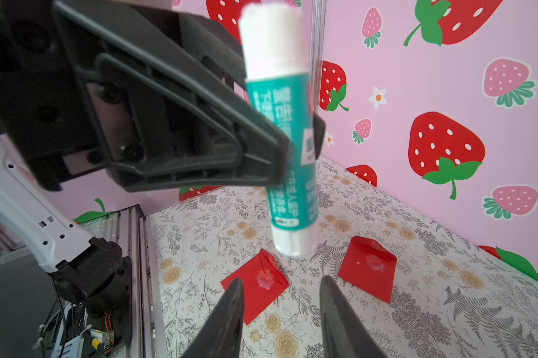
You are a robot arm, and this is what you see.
Operator: If the gripper moved a little to the left in this view, would it get closer to the red envelope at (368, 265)?
Robot: No.
Operator: A person facing the same way as the camera: which side of the red envelope is the small white cap at (269, 24) on for them, left or right?
Robot: Left.
Operator: Suppose a sound pulse were emitted from the camera. Which would it hit later, the red envelope or the small white cap at (269, 24)?
Robot: The red envelope.
Operator: For the small white cap at (269, 24) and the red envelope to be equally far from the camera by moving only the red envelope, should the red envelope go away from the camera or toward the camera?
Robot: Toward the camera.
Operator: Ranking the objects by how close they appear to the image's bottom edge, closest first, does the small white cap at (269, 24) rank above the red envelope?
Robot: No.
